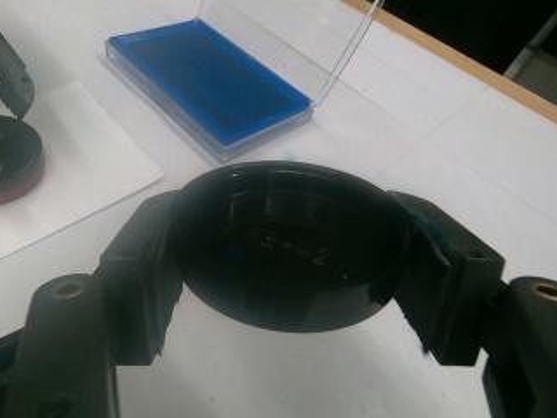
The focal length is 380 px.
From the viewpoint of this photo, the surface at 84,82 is two hundred fifty-two millimetres away.
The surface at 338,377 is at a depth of one hundred sixty-seven millimetres.
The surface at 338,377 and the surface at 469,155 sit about two hundred twenty millimetres from each other.
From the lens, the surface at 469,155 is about three hundred eight millimetres away.
